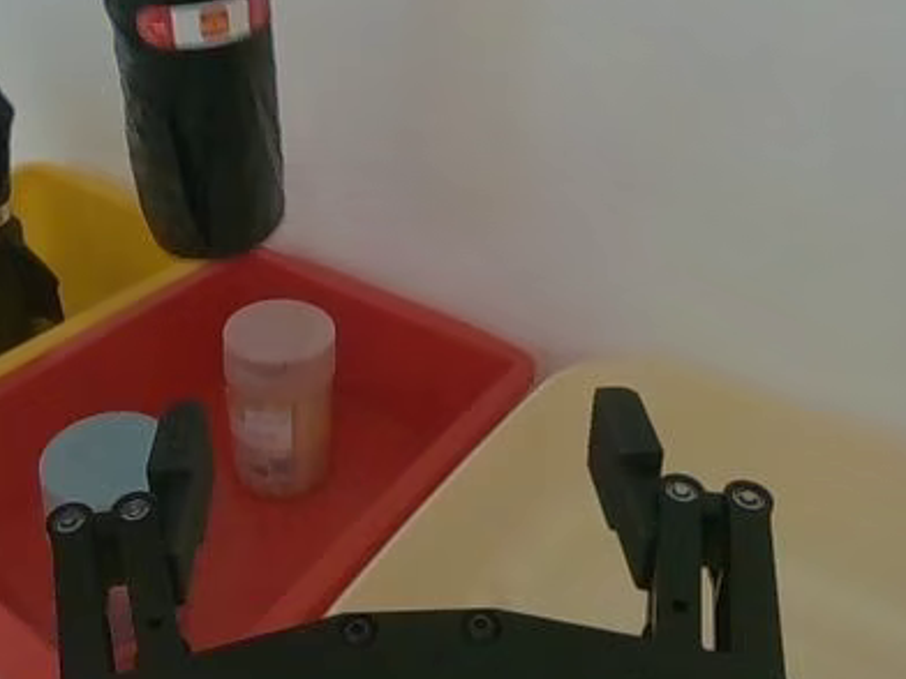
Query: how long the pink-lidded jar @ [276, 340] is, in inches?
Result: 3.5 inches
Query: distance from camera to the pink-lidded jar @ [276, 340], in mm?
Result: 395 millimeters
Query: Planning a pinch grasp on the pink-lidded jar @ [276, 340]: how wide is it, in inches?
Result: 1.7 inches
